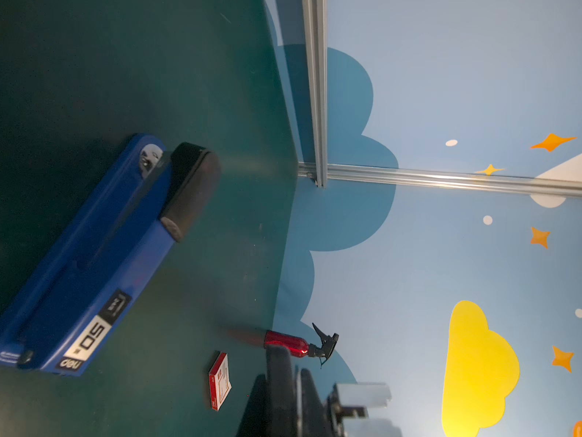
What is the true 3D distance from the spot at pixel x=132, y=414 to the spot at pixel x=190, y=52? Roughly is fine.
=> approx. 29 centimeters
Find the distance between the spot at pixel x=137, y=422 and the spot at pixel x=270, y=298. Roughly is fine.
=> approx. 45 centimeters
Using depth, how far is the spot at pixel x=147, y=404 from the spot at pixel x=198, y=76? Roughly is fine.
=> approx. 28 centimeters
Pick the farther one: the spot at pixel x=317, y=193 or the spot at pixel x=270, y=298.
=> the spot at pixel x=317, y=193
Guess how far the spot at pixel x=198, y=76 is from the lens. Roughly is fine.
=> approx. 24 centimeters
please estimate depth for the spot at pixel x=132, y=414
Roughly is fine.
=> approx. 19 centimeters
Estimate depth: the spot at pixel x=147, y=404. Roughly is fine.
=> approx. 20 centimeters
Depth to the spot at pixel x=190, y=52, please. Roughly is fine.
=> approx. 22 centimeters
